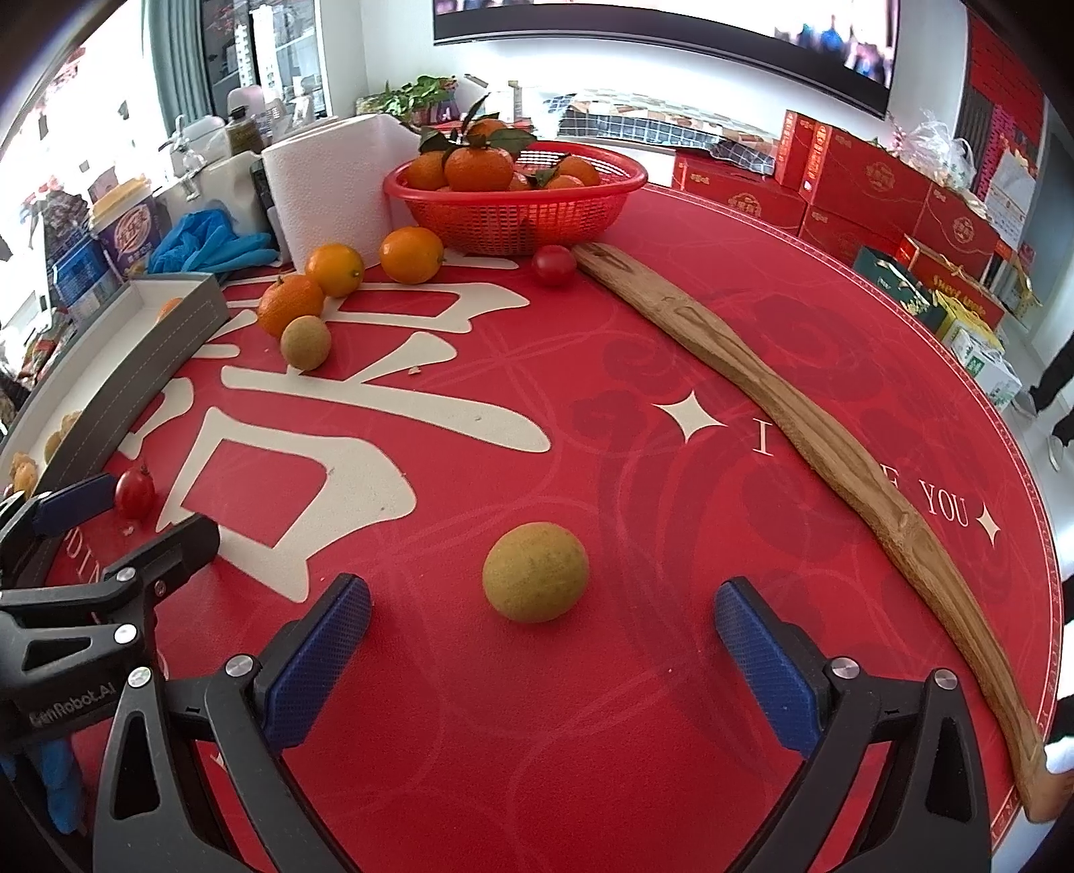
For this image, determine the depth of the long wooden stick at (x=805, y=430). Answer "none" if you can't see it.
=> 14.2 cm
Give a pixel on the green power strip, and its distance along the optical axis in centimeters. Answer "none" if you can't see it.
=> none
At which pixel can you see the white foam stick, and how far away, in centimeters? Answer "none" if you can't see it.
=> none
